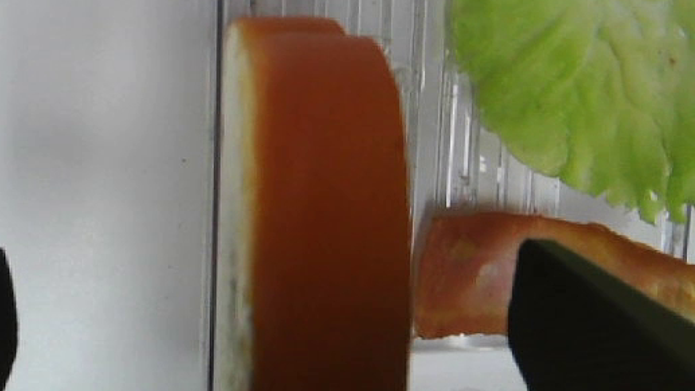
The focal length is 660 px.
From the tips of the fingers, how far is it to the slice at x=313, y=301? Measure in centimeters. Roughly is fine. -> Around 4 centimeters.
